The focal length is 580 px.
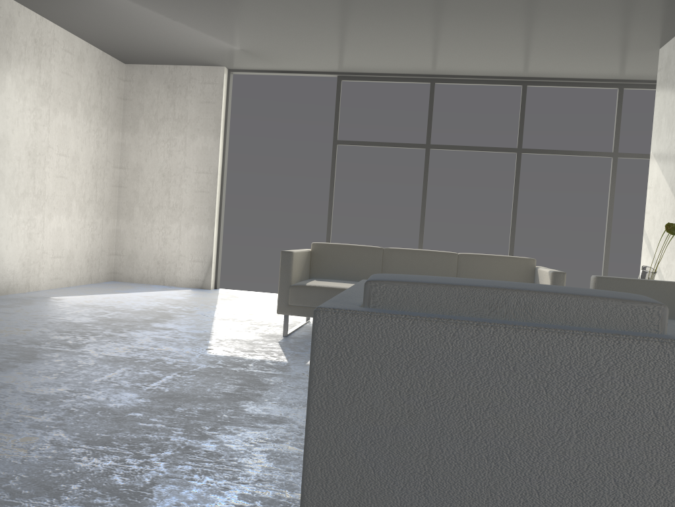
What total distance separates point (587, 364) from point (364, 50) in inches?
199

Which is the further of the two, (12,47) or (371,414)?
(12,47)

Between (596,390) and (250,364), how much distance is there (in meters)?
2.34

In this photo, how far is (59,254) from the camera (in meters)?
5.78

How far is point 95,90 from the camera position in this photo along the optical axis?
20.3ft

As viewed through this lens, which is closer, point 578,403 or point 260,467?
point 578,403

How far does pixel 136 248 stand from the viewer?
673 centimetres

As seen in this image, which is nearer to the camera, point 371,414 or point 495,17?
point 371,414

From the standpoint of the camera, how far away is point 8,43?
490 centimetres

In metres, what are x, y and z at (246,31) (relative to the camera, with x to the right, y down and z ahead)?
(-0.83, -2.01, 5.29)

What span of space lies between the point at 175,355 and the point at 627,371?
8.68ft

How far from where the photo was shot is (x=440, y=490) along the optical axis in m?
1.09

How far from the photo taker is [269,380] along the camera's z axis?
2847 mm

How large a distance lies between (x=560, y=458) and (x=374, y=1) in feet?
13.3

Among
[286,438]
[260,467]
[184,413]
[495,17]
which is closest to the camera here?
[260,467]

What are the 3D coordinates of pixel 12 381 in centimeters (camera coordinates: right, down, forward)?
(-141, 55, 253)

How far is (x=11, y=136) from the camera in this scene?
5.01 metres

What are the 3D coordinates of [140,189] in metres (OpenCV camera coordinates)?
(-2.27, -0.73, 6.71)

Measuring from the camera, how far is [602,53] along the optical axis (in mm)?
5208

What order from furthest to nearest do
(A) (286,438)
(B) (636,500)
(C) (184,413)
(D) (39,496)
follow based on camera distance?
1. (C) (184,413)
2. (A) (286,438)
3. (D) (39,496)
4. (B) (636,500)

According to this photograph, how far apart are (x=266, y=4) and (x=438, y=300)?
13.5 feet

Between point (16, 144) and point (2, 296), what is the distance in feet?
4.31

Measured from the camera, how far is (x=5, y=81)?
490cm
